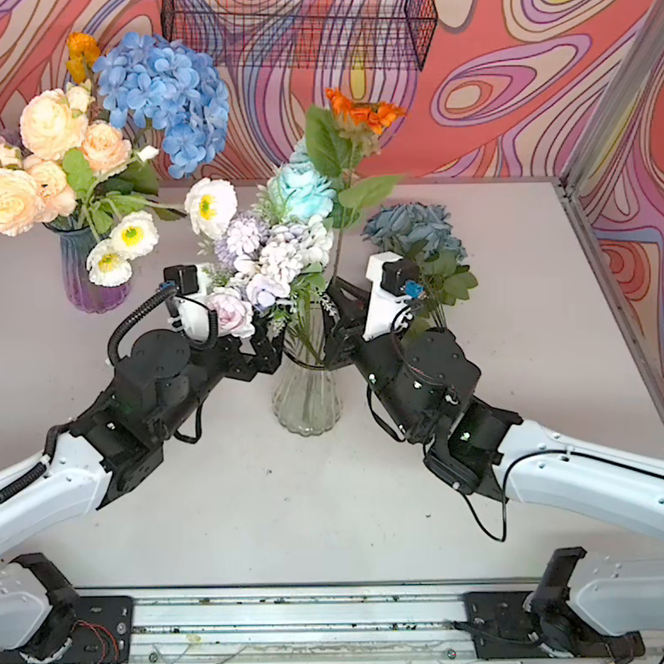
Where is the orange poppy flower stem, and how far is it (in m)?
(82, 48), 0.812 m
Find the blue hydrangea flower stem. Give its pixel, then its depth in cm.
(169, 88), 71.8 cm
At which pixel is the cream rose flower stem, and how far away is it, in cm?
(53, 124), 69.5 cm
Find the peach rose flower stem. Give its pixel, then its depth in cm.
(107, 148), 73.9 cm
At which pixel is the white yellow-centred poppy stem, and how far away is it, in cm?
(211, 204), 62.0 cm
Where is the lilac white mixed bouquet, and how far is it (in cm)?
(267, 260), 63.9 cm
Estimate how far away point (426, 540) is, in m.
0.829
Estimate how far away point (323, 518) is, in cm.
85.2
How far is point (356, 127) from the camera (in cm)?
66.8
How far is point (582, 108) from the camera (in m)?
1.173
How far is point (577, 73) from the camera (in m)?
1.114
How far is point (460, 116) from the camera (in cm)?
117.7
